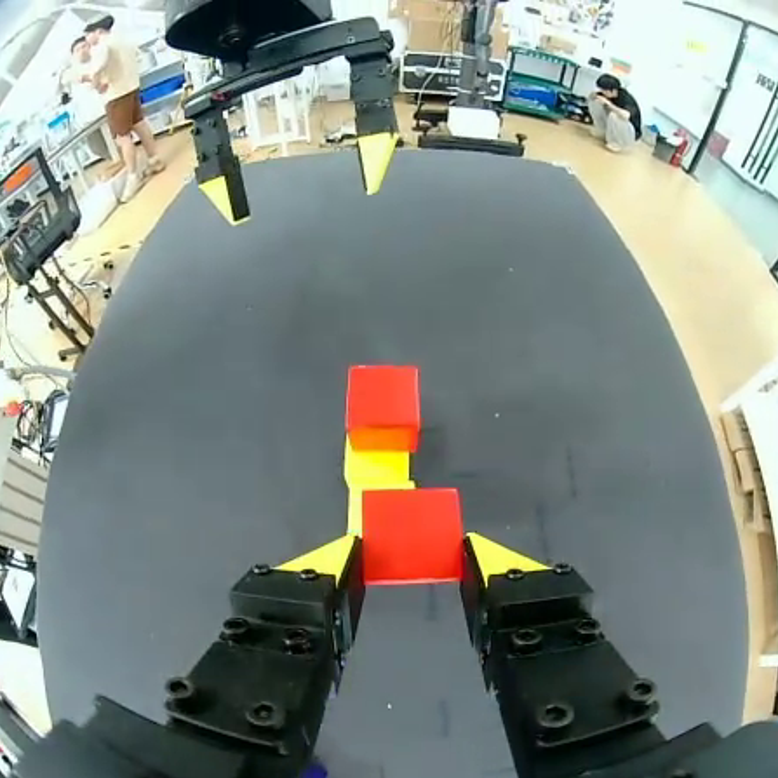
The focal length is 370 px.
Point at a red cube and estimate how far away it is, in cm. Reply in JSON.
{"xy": [411, 526], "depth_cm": 10.6}
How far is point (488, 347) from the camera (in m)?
0.317
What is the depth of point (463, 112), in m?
1.722
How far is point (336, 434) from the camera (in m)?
0.271
